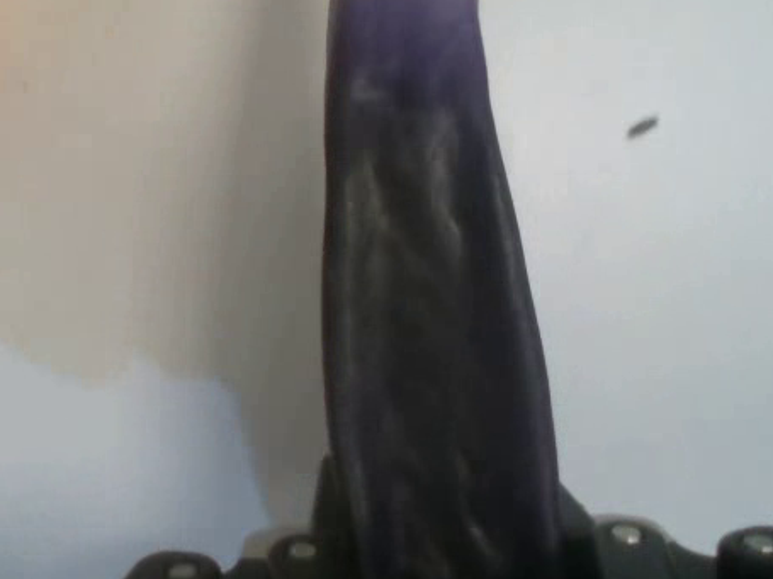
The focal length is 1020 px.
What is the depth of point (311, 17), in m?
0.245
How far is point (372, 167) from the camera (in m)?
0.163
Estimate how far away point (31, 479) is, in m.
0.240
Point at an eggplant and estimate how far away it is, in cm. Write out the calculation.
Position in the image: (435, 371)
Endpoints: (323, 313), (529, 290)
Span in pixels = √((529 - 323)² + (313 - 290)²) = 207 px
Real span ≈ 3.2 cm
Depth = focal length × real span / span in pixels = 1020 × 3.2 / 207 = 15.8 cm
